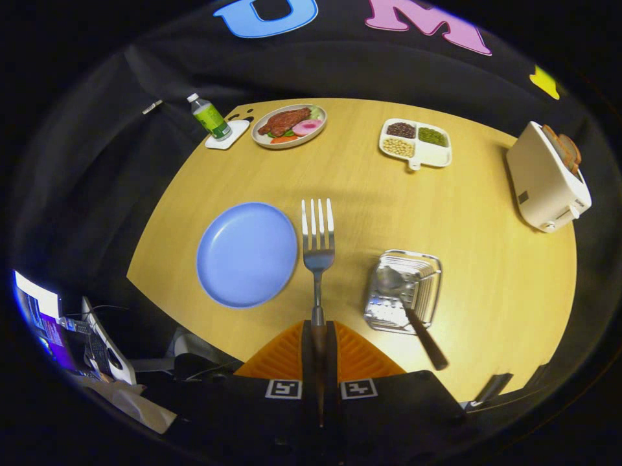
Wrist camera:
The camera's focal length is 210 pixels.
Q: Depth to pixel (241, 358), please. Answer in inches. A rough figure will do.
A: 12 inches
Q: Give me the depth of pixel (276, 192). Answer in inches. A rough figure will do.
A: 16 inches
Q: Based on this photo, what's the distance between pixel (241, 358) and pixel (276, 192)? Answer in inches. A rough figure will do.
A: 15 inches
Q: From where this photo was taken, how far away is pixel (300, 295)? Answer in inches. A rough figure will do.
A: 13 inches
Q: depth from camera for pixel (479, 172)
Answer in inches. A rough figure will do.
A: 13 inches
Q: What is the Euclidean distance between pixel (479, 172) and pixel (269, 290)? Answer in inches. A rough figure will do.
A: 19 inches
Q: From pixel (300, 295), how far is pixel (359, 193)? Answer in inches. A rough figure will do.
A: 9 inches
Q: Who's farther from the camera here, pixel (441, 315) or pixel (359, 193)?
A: pixel (359, 193)
